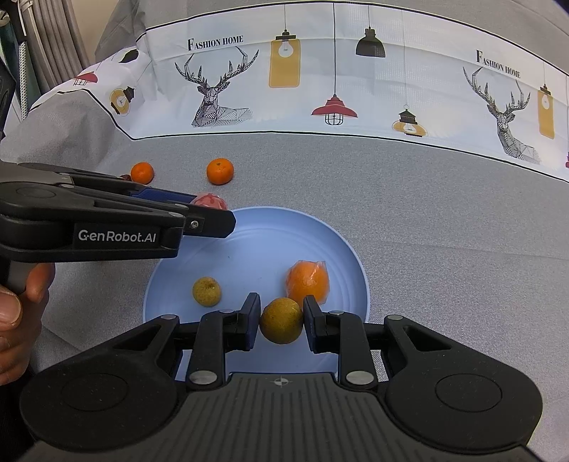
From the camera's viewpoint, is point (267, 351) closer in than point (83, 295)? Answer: yes
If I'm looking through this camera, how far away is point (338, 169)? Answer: about 0.354m
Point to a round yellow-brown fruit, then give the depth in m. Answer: (282, 325), 0.123m
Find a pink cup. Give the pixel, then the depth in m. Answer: pink cup not found
